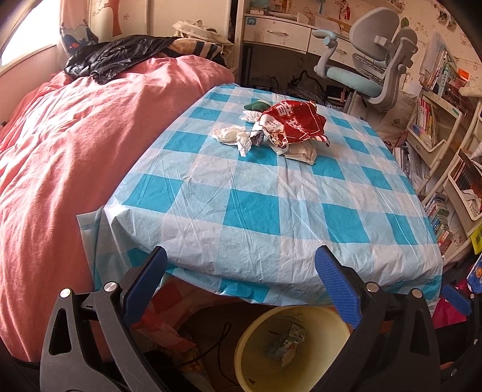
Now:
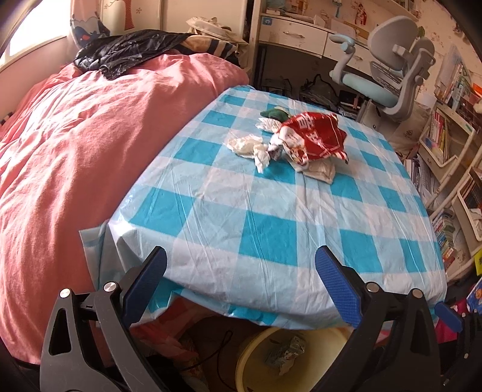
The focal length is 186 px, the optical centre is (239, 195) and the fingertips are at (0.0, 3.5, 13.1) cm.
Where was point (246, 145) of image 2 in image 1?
[230, 133]
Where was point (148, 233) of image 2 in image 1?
[141, 212]
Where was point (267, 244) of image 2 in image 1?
[250, 216]
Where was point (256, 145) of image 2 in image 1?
[238, 133]
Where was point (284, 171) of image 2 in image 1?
[266, 155]
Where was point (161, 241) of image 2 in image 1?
[152, 218]
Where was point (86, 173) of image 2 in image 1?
[83, 165]
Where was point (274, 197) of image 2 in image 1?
[257, 177]
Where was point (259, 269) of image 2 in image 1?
[243, 238]
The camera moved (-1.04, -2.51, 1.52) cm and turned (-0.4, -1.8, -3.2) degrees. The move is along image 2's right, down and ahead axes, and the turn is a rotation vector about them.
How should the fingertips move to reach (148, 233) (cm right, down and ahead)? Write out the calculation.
Match in image 1: (141, 212)
Lens distortion: too large to triangulate
Depth ≈ 15.4 cm
Right of the camera ≈ -8.4 cm
Down from the camera ≈ 3.5 cm
From the fingertips = (right, down, depth) - fingertips = (-8.4, 3.5, 15.4) - (0.0, 3.5, 13.1) = (-8.4, 0.0, 2.3) cm
If I closed now, would that point be between the fingertips? no
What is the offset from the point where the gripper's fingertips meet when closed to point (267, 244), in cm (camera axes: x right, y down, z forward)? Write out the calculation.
Match in image 1: (250, 216)
Lens distortion: small
Corrected for the turn = (250, 216) rotated by (0.4, 1.8, 3.2) degrees = (255, 215)
Parallax in y = 215 - 244 = -29 px
Pixels from centre = 215 - 195 = 20 px
Depth = (focal length × move down - pixels from centre × move ahead) / parallax = (186 × (-2.51) - 20 × 1.52) / (-29) = (-466.86 - 30.4) / (-29) = -497.26 / (-29) = 17.1 cm
Right of the camera = (x - centre x) × depth / focal length = (267 - 239) × 17.1 / 186 = 2.6 cm
Down from the camera = (y - centre y) × depth / focal length = (244 - 195) × 17.1 / 186 = 4.5 cm
From the fingertips = (right, down, depth) - fingertips = (2.6, 4.5, 17.1) - (0.0, 3.5, 13.1) = (2.6, 1.0, 4.0) cm
If I closed now, would that point be between the fingertips? no
